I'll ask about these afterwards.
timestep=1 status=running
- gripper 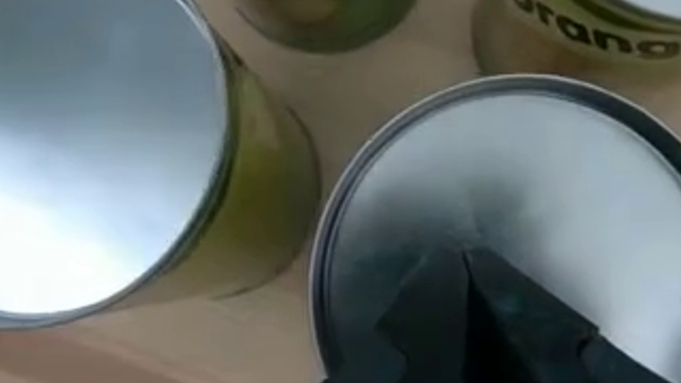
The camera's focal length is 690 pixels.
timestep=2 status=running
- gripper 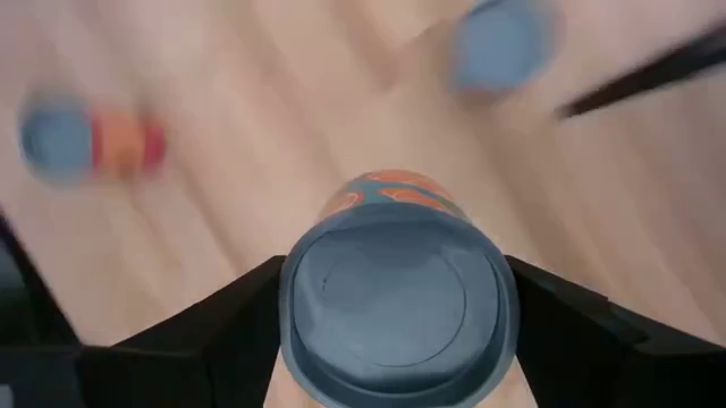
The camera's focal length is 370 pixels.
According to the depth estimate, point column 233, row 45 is 33 cm from the camera.
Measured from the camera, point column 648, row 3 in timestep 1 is 11 cm away.
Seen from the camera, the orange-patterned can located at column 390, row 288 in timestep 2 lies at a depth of 10 cm.
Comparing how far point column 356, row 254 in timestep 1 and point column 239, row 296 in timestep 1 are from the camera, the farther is point column 239, row 296 in timestep 1.
